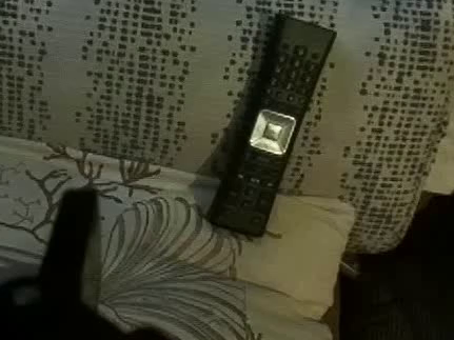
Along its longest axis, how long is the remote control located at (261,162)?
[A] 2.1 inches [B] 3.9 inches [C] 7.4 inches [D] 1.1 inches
[C] 7.4 inches
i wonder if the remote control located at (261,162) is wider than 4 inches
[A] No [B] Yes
[A] No
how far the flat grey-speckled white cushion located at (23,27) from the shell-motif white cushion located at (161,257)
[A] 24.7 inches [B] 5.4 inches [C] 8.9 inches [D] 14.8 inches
[C] 8.9 inches
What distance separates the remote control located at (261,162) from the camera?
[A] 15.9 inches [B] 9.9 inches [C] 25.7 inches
[C] 25.7 inches
